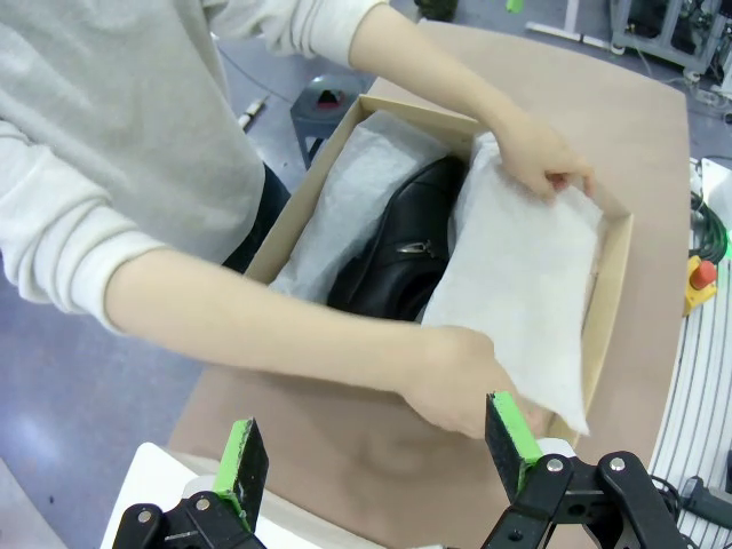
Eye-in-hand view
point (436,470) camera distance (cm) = 45.0
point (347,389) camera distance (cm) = 51.0
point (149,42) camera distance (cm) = 35.1
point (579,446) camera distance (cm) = 42.8
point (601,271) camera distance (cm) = 50.2
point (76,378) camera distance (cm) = 171.2
